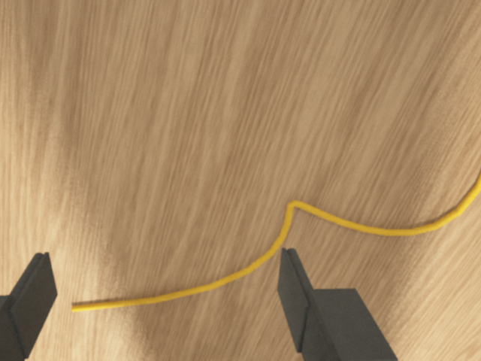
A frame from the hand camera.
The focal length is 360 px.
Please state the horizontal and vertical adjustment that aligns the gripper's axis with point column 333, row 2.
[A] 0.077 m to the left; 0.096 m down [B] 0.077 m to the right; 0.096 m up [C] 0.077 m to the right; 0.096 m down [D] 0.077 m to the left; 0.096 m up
[B]
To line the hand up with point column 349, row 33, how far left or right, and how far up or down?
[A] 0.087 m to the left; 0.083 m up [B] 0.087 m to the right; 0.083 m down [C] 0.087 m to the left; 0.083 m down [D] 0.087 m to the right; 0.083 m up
[D]
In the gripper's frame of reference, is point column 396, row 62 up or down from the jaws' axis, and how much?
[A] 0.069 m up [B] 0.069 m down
[A]
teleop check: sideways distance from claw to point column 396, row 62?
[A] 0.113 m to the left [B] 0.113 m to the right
[B]
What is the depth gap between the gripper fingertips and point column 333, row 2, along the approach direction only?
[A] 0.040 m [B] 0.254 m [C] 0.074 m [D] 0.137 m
[C]
